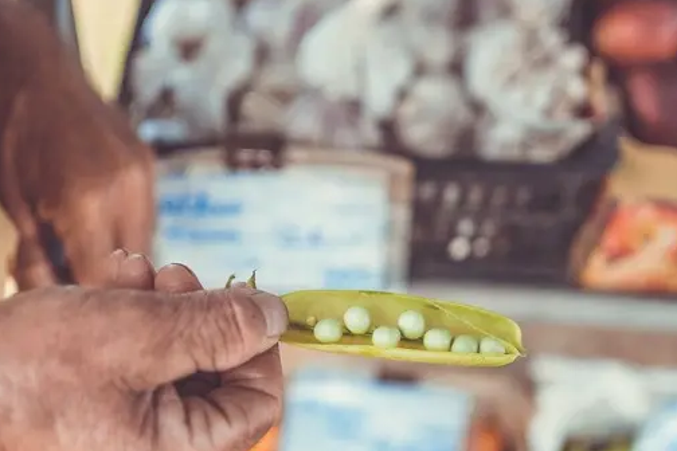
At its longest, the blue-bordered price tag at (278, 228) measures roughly 0.171 meters.
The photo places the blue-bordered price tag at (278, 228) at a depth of 1.033 meters.
